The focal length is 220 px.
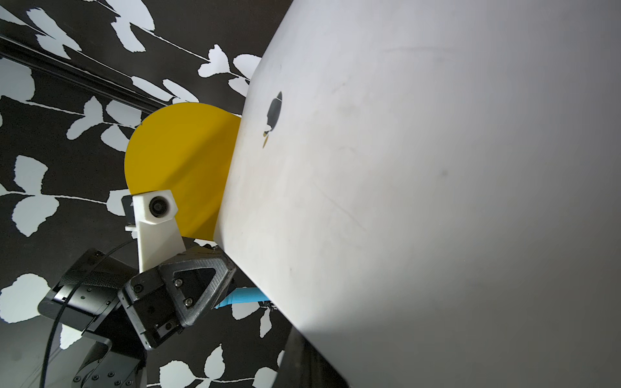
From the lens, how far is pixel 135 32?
381mm

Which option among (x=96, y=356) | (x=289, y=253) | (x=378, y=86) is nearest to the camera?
(x=378, y=86)

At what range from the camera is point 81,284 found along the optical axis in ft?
0.74

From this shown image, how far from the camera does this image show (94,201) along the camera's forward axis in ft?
1.84

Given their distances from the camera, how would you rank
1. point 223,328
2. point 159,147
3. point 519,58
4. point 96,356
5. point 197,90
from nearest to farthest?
point 519,58 < point 96,356 < point 159,147 < point 197,90 < point 223,328

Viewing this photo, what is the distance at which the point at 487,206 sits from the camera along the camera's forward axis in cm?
4.0

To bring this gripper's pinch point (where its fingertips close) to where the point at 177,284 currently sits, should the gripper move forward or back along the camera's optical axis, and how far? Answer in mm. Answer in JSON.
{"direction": "forward", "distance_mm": 113}

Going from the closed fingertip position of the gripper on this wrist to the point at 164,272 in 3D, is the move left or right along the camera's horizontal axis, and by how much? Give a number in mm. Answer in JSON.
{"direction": "left", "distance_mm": 139}

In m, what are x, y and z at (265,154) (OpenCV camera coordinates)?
(-0.031, -0.031, 0.159)

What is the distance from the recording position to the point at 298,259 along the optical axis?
8.6cm

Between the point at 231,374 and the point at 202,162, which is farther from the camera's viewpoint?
the point at 231,374

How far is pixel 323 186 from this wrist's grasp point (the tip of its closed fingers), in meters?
0.06

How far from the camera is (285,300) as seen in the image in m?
0.09

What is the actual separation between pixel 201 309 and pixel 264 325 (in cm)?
66.6

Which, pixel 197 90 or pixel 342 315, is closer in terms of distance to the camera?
pixel 342 315

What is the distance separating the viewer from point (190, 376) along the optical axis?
0.66 meters

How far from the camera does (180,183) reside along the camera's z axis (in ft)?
1.07

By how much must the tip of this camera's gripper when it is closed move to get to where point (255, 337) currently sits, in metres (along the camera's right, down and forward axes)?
(-0.184, 0.402, 0.672)

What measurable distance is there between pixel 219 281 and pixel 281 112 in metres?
0.15

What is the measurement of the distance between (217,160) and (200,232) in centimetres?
11.1

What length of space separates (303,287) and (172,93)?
0.66 meters

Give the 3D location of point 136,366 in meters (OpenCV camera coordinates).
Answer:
(-0.199, 0.181, 0.253)

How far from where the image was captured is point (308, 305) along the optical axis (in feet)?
0.26

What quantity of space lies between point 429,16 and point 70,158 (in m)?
0.79

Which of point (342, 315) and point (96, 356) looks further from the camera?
point (96, 356)

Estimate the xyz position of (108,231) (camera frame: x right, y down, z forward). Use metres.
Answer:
(-0.522, 0.078, 0.570)

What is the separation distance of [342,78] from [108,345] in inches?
13.66
